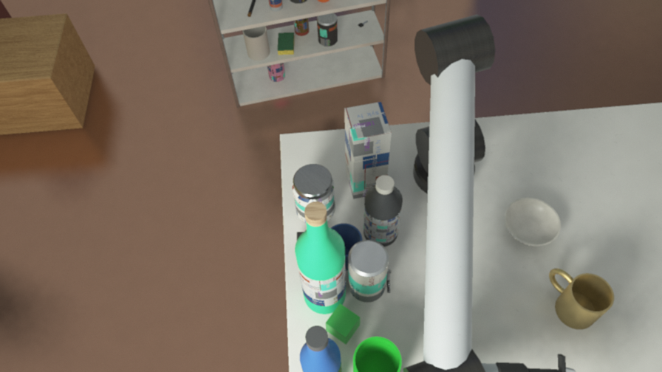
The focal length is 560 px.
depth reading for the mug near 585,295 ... 39 in.
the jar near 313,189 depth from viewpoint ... 40 in.
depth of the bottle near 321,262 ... 33 in.
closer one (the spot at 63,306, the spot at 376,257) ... The spot at 376,257.
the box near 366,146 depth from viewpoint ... 39 in.
